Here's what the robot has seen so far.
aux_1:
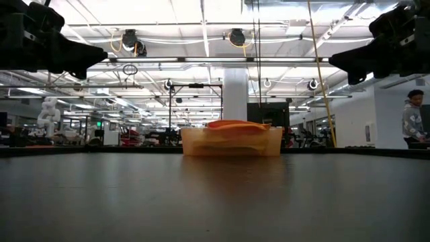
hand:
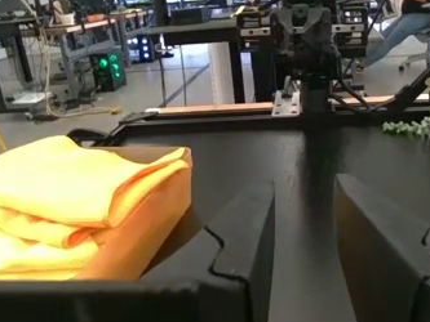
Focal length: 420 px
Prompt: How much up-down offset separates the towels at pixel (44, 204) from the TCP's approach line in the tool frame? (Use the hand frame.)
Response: down 123 mm

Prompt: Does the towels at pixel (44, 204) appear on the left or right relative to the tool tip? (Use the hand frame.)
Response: left

